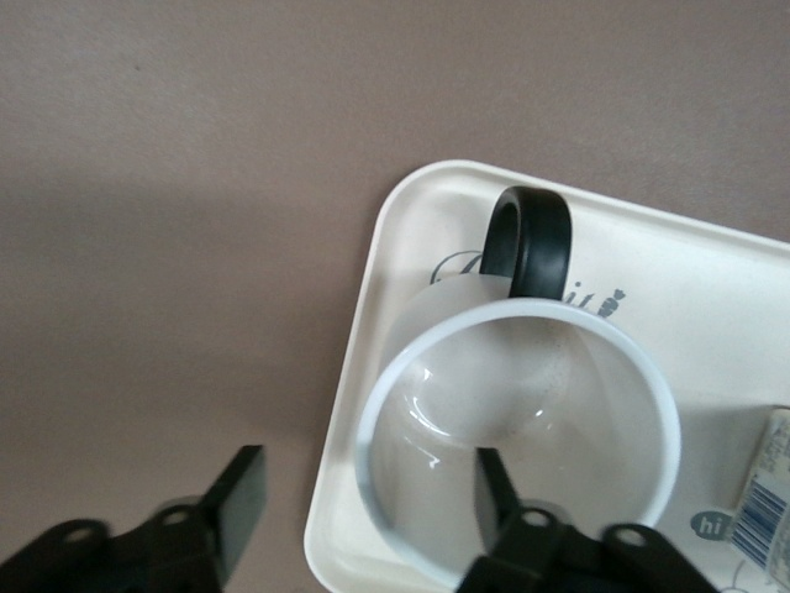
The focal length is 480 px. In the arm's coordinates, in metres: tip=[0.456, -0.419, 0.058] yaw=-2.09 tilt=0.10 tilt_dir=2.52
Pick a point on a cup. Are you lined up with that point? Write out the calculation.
Cup: at (491, 365)
Where the gripper would land: (378, 408)
Error right in the picture ≈ 0.051 m
Error up in the picture ≈ 0.023 m
Picture right, in the arm's axes = (cos(yaw), sin(yaw)) = (cos(-2.09), sin(-2.09)) = (-0.496, -0.868)
Picture up, in the arm's axes = (-sin(yaw), cos(yaw)) = (0.868, -0.496)
Move = error right × picture right + error up × picture up = 0.051 × (-0.496, -0.868) + 0.023 × (0.868, -0.496) = (-0.005, -0.056) m
New position = tip + move = (0.456, -0.419) + (-0.005, -0.056) = (0.451, -0.475) m
Distance to move = √((-0.005)² + (-0.056)²) = 0.056 m
Lined up (within 0.02 m)? 0.056 ≥ 0.02, so no
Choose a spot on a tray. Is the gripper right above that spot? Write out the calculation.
Tray: at (698, 289)
Where the gripper would land: (378, 408)
Error right in the picture ≈ 0.144 m
Error up in the picture ≈ 0.055 m
Picture right, in the arm's axes = (cos(yaw), sin(yaw)) = (cos(-2.09), sin(-2.09)) = (-0.496, -0.868)
Picture up, in the arm's axes = (-sin(yaw), cos(yaw)) = (0.868, -0.496)
Move = error right × picture right + error up × picture up = 0.144 × (-0.496, -0.868) + 0.055 × (0.868, -0.496) = (-0.024, -0.152) m
New position = tip + move = (0.456, -0.419) + (-0.024, -0.152) = (0.432, -0.571) m
Distance to move = √((-0.024)² + (-0.152)²) = 0.154 m
Lined up (within 0.02 m)? 0.154 ≥ 0.02, so no
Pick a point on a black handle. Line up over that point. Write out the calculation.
Black handle: at (527, 240)
Where the gripper would land: (378, 408)
Error right in the picture ≈ 0.047 m
Error up in the picture ≈ 0.082 m
Picture right, in the arm's axes = (cos(yaw), sin(yaw)) = (cos(-2.09), sin(-2.09)) = (-0.496, -0.868)
Picture up, in the arm's axes = (-sin(yaw), cos(yaw)) = (0.868, -0.496)
Move = error right × picture right + error up × picture up = 0.047 × (-0.496, -0.868) + 0.082 × (0.868, -0.496) = (0.048, -0.081) m
New position = tip + move = (0.456, -0.419) + (0.048, -0.081) = (0.504, -0.500) m
Distance to move = √(0.048² + (-0.081)²) = 0.094 m
Lined up before moving (within 0.02 m)? 0.094 ≥ 0.02, so no
